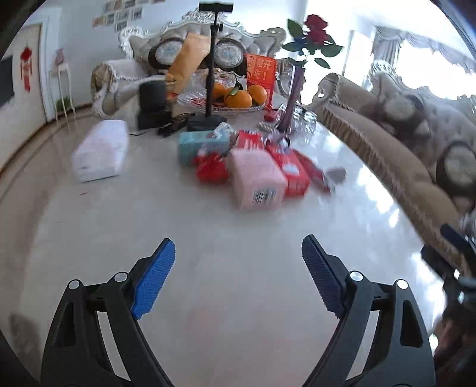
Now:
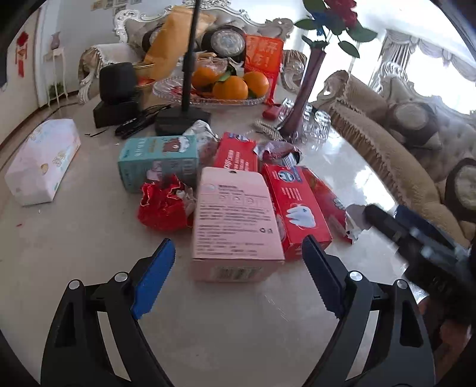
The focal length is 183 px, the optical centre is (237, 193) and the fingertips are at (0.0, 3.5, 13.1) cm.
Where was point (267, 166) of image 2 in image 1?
[269, 147]
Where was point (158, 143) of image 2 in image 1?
[202, 133]
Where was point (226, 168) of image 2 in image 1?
[246, 147]
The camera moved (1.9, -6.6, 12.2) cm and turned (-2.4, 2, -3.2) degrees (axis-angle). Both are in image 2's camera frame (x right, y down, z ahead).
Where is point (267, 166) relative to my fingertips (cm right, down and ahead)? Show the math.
In image 1: (269, 147)
Lens distortion: too large to triangulate
Depth by eye ≈ 20.4 cm
Right of the camera = (x − centre x) × depth / focal length = (267 − 237) × 20.4 / 183 = 3.3 cm
Down from the camera = (y − centre y) × depth / focal length = (166 − 193) × 20.4 / 183 = -3.0 cm
Offset = (right, down, depth) − fingertips = (3.3, -3.0, 20.4) − (0.0, 3.5, 13.1) = (3.3, -6.5, 7.3) cm
Would the fingertips close on that exact spot? no
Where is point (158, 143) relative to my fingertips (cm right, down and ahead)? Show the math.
In image 1: (202, 133)
Lens distortion: too large to triangulate
Depth by eye ≈ 17.9 cm
Right of the camera ≈ -8.5 cm
Down from the camera ≈ -5.4 cm
Offset = (right, down, depth) − fingertips = (-8.5, -5.4, 17.9) − (0.0, 3.5, 13.1) = (-8.5, -8.9, 4.8) cm
Would the fingertips close on that exact spot? no
